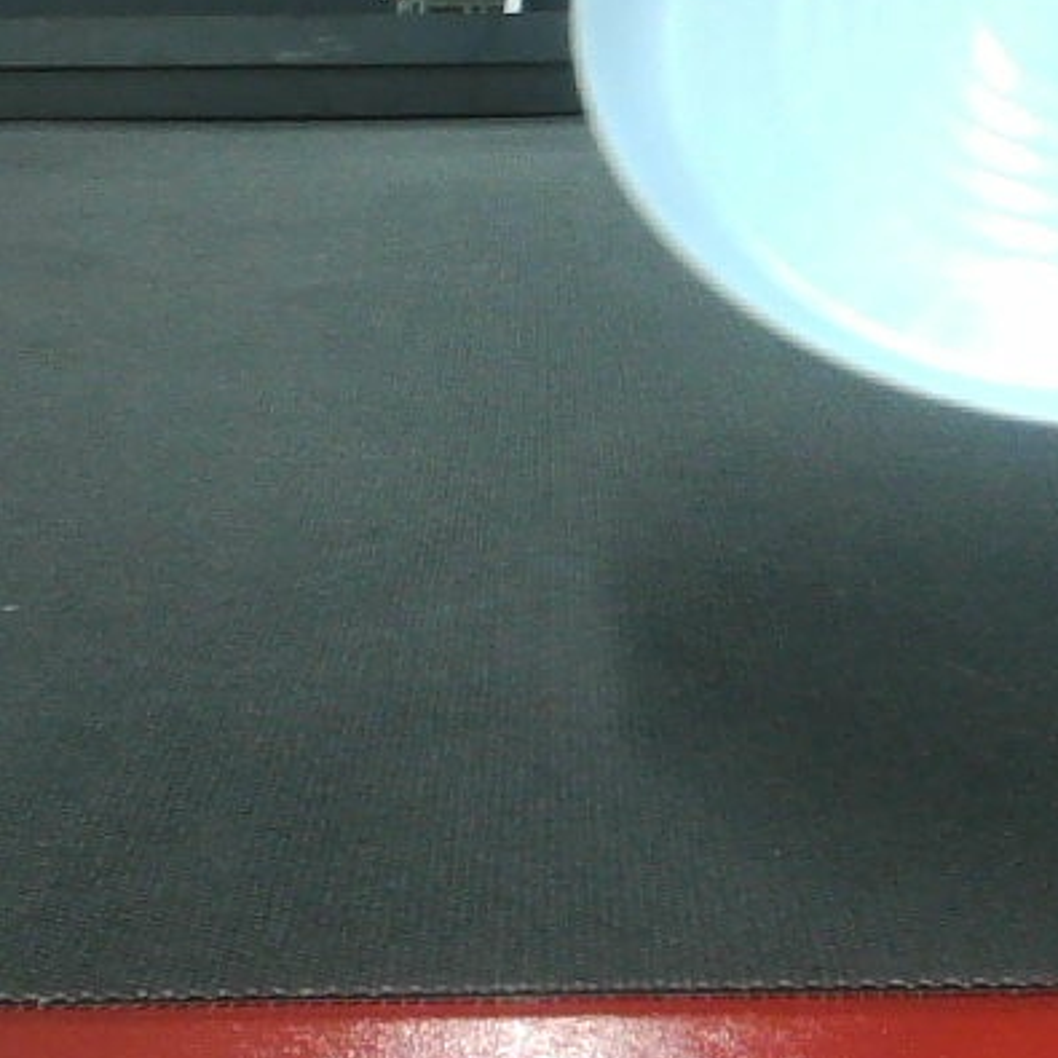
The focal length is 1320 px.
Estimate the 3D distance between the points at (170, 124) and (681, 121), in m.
0.86
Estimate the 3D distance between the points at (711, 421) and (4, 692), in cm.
25.7
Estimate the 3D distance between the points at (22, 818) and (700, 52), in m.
0.22
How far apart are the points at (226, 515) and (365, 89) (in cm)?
70.9
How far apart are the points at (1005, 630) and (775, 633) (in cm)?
6.1
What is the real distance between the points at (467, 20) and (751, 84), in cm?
80.6
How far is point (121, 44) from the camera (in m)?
1.04
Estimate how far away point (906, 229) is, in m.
0.25
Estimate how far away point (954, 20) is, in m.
0.27
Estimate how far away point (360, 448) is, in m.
0.47
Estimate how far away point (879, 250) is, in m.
0.25
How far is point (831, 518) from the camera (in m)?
0.40
